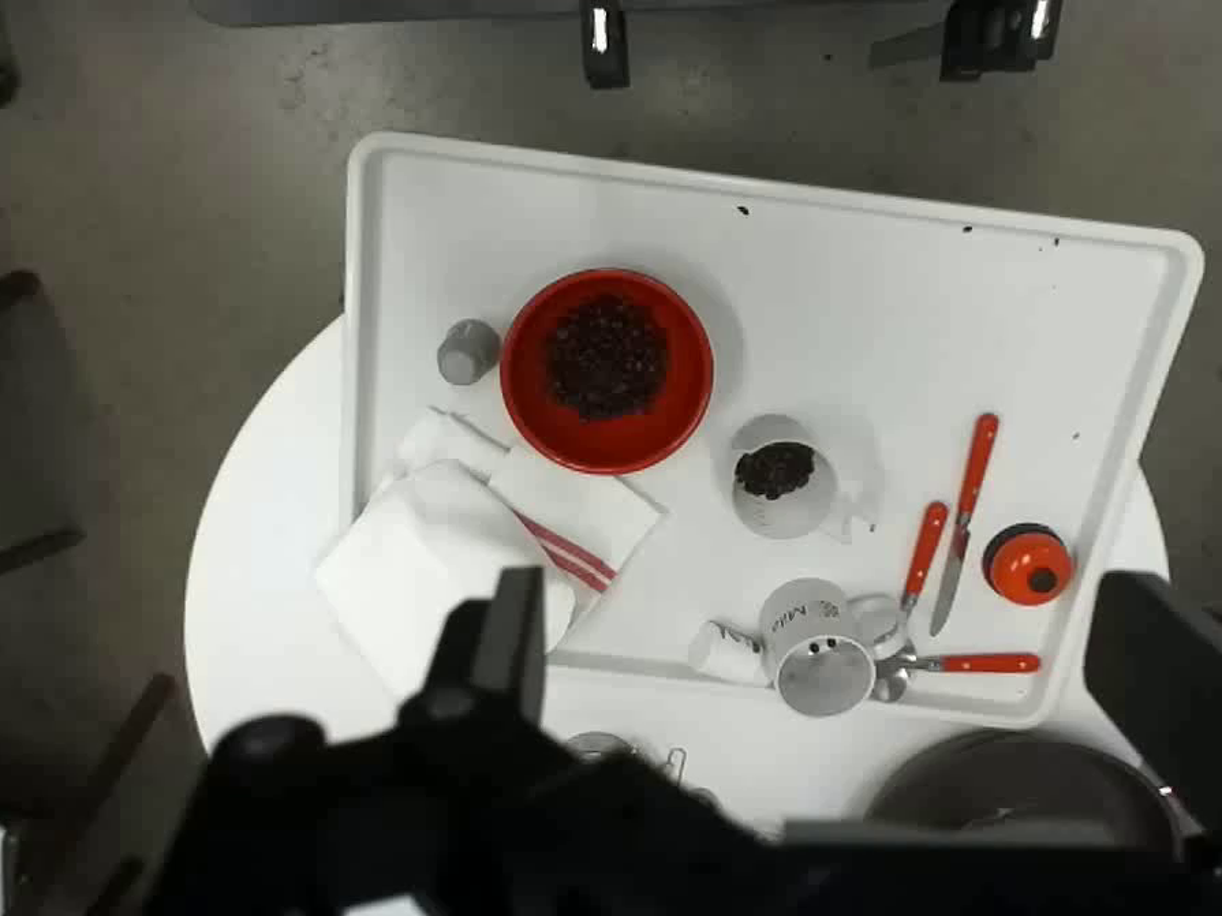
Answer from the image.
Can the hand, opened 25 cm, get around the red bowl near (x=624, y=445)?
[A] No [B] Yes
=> B
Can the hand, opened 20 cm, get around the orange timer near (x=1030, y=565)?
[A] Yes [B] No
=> A
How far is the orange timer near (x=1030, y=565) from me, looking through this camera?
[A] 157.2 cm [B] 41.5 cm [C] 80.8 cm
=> C
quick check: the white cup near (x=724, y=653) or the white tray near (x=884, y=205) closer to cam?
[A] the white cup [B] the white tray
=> B
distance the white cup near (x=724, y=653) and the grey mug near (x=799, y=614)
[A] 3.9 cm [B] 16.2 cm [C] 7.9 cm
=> C
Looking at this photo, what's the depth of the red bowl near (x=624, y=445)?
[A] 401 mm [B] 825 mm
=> B
